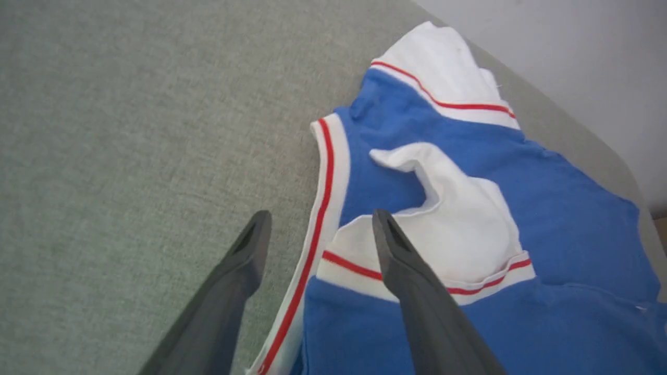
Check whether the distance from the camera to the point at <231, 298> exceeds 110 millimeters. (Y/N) N.
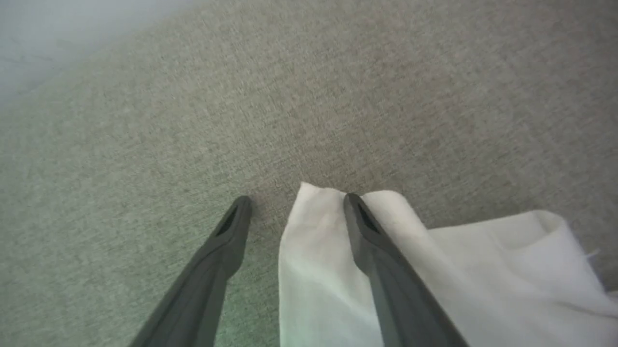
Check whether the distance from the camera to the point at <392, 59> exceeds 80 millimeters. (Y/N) Y.
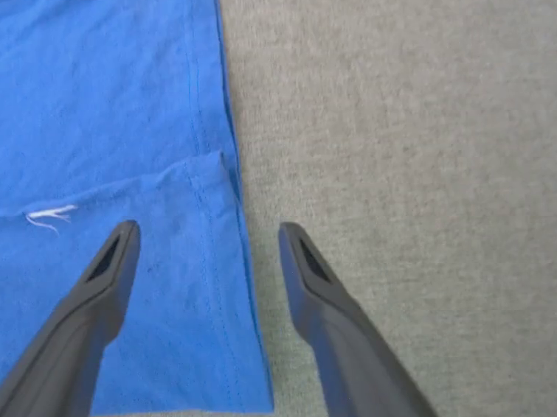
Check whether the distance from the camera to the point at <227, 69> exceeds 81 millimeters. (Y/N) Y.
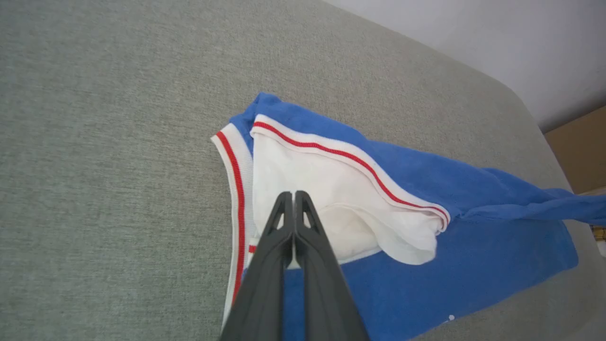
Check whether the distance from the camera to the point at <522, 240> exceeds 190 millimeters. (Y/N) Y.
